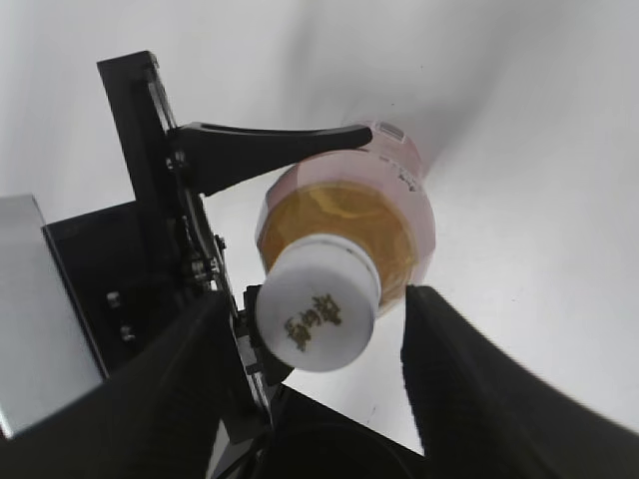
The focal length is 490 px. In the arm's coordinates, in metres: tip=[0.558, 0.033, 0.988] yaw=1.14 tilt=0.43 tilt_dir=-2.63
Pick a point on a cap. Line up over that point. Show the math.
Cap: pixel (319, 310)
Going straight down, the gripper lands at: (326, 313)
Gap right in the picture ≈ -0.002 m
Gap up in the picture ≈ 0.000 m
Picture right, in the arm's axes = (cos(yaw), sin(yaw)) = (cos(1.14), sin(1.14)) = (0.418, 0.909)
Picture up, in the arm's axes = (-sin(yaw), cos(yaw)) = (-0.909, 0.418)
Move = gap right × picture right + gap up × picture up = -0.002 × (0.418, 0.909) + 0.000 × (-0.909, 0.418) = (-0.001, -0.002) m
New position = tip + move = (0.558, 0.033) + (-0.001, -0.002) = (0.557, 0.031) m
Distance to move = √((-0.001)² + (-0.002)²) = 0.002 m
Lined up already (within 0.02 m)? 0.002 < 0.02, so yes
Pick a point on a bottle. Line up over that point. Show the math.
Bottle: pixel (399, 200)
Going straight down, the gripper lands at: (326, 313)
Gap right in the picture ≈ 0.009 m
Gap up in the picture ≈ 0.023 m
Picture right, in the arm's axes = (cos(yaw), sin(yaw)) = (cos(1.14), sin(1.14)) = (0.418, 0.909)
Picture up, in the arm's axes = (-sin(yaw), cos(yaw)) = (-0.909, 0.418)
Move = gap right × picture right + gap up × picture up = 0.009 × (0.418, 0.909) + 0.023 × (-0.909, 0.418) = (-0.017, 0.018) m
New position = tip + move = (0.558, 0.033) + (-0.017, 0.018) = (0.541, 0.051) m
Distance to move = √((-0.017)² + 0.018²) = 0.025 m
Lined up already (within 0.02 m)? 0.025 ≥ 0.02, so no
